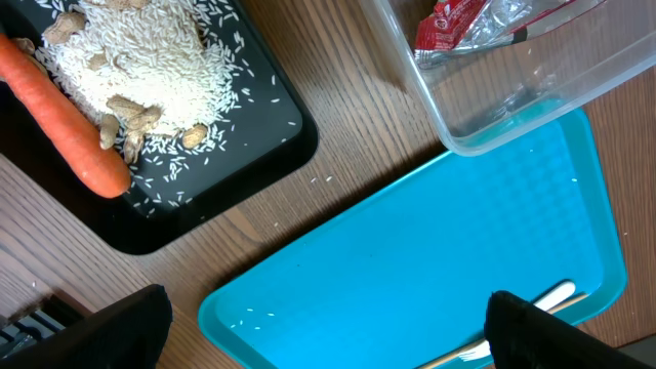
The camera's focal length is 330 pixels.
How far laterally do the gripper fingers have to travel to be aligned with the carrot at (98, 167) in inches?
Answer:
6.6 in left
I need the approach-axis distance from the fingertips to the black tray at (270, 147). (in inches)
Answer:
7.5 in
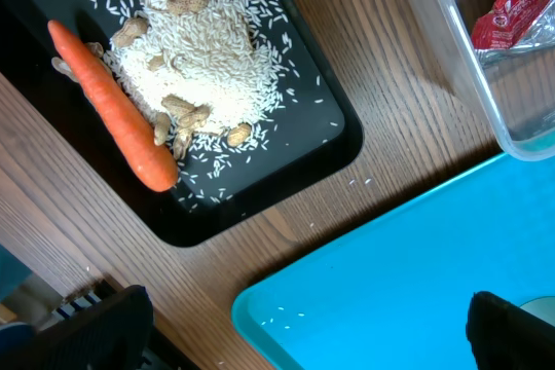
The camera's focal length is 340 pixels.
How far laterally do the gripper fingers have to travel to be aligned with the carrot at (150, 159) in inches?
Answer:
4.8 in left
I need the approach-axis distance from the fingertips to the teal tray at (520, 231). (in inches)
Answer:
7.5 in
